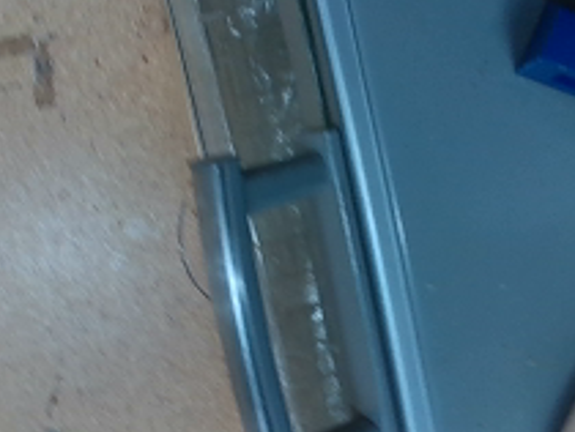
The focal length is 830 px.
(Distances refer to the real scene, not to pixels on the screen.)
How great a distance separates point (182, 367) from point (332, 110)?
30.0cm

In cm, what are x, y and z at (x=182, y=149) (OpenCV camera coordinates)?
(-6.5, -4.1, 51.1)

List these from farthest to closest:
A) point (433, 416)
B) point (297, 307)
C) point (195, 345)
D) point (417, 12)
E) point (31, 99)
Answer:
point (195, 345) > point (31, 99) > point (297, 307) > point (433, 416) > point (417, 12)

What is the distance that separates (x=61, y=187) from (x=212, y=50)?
155 millimetres

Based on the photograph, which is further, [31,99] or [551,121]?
[31,99]

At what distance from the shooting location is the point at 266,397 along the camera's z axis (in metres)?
0.274

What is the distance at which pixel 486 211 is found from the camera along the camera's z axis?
29.0cm

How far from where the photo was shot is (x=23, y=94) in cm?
48.7

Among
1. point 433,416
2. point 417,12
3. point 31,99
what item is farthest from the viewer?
point 31,99

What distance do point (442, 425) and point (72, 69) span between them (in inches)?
12.10

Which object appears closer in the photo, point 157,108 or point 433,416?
point 433,416

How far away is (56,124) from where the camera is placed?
494 millimetres

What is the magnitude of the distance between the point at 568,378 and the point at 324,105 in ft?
0.436

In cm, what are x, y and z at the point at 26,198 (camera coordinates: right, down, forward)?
(-15.5, -1.1, 49.8)

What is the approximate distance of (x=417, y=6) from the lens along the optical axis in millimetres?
274

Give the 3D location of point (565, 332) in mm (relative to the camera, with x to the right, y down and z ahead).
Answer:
(99, 41, 303)

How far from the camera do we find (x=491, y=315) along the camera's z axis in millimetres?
297

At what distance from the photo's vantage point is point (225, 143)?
1.394ft

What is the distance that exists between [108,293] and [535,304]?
11.62 inches

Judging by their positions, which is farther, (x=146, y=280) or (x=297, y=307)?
(x=146, y=280)

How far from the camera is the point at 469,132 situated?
28.4 centimetres

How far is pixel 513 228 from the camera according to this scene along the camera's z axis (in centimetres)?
29.3

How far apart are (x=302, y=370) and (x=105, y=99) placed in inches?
7.82
